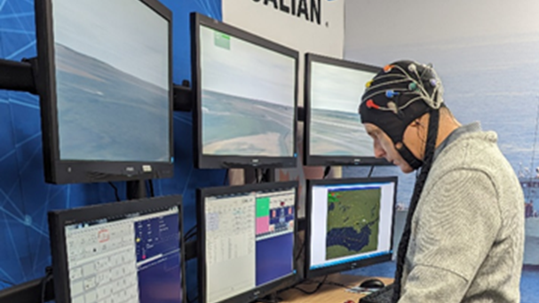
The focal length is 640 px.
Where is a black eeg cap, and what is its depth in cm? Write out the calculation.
Pixel: (400, 99)
Edge pixels: (386, 133), (417, 63)
Size in pixels = sqrt((417 - 386)**2 + (133 - 63)**2) = 77 px
Real size ~ 16.7 cm
Distance = focal length * real size / size in pixels = 640 * 16.7 / 77 = 138.8 cm
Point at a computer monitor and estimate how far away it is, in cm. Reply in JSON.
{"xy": [115, 294], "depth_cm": 125.2}
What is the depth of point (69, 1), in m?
1.188
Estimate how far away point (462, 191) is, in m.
1.237
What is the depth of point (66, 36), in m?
1.183
